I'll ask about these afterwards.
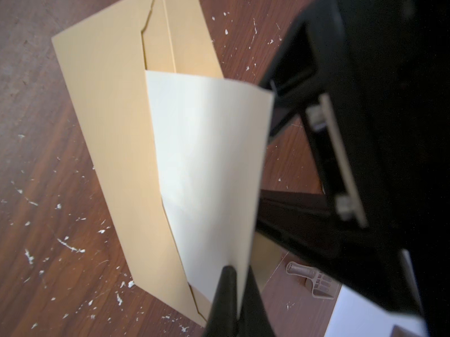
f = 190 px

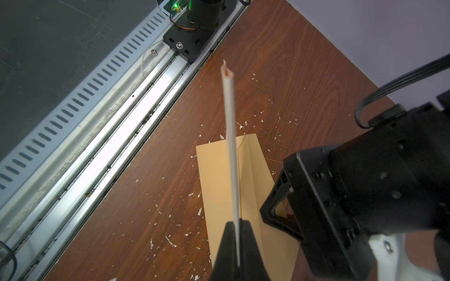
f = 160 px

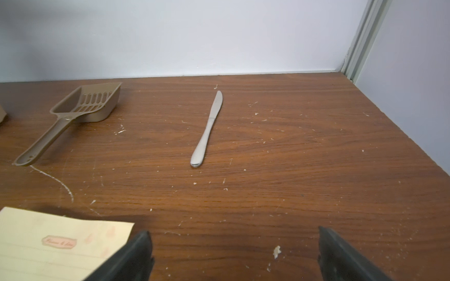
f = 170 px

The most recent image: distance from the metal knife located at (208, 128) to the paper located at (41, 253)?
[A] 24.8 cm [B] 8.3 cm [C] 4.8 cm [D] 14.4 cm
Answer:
A
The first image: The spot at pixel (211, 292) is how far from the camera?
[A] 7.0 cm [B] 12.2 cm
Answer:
B
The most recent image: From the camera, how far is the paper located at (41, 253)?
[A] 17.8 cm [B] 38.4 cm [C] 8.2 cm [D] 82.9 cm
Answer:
A
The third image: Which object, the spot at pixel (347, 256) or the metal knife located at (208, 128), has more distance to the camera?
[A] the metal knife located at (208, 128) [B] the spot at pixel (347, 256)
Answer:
A
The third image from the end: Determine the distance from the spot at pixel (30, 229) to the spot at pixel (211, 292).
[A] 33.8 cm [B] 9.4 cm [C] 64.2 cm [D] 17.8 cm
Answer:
D
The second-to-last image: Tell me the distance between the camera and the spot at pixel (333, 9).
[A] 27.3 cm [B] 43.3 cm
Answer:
B
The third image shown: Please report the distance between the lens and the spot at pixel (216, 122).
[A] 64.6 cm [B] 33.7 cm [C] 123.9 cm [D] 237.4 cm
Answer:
B
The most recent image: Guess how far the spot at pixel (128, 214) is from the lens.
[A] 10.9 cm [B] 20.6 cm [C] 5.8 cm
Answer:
B
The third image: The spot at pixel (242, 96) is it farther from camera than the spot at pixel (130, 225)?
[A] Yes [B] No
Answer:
A
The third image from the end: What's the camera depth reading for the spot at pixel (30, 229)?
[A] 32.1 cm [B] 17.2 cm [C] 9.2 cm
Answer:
B
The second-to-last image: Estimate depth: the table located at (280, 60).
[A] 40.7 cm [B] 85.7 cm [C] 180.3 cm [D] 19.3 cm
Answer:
A
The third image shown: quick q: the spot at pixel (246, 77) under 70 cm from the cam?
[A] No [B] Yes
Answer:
B
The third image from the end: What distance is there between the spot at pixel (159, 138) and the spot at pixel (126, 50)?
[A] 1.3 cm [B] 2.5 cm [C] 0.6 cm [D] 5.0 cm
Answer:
D
